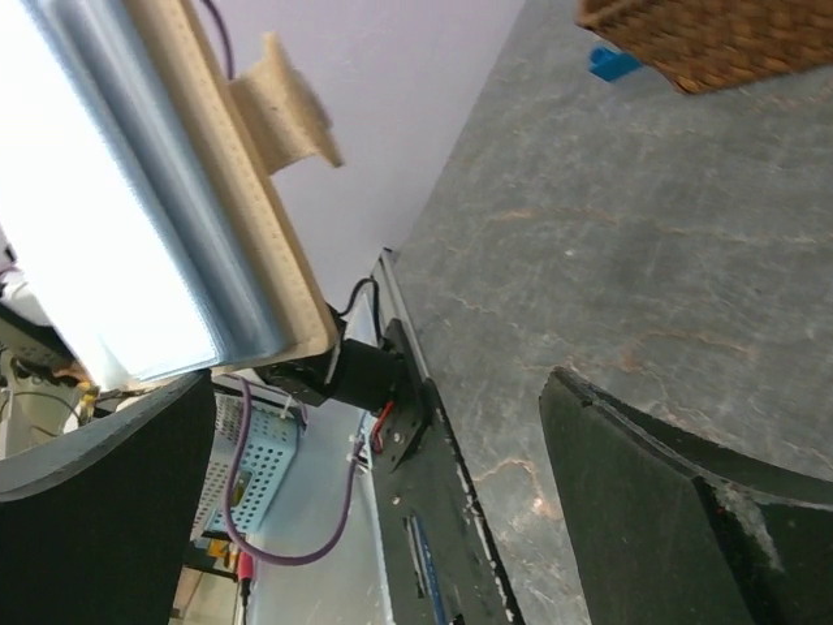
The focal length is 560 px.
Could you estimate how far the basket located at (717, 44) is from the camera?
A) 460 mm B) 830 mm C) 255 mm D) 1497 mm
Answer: C
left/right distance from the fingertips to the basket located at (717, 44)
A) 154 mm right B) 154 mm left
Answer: A
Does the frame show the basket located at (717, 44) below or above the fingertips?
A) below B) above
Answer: B
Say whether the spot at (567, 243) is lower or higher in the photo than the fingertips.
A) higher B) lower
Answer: A
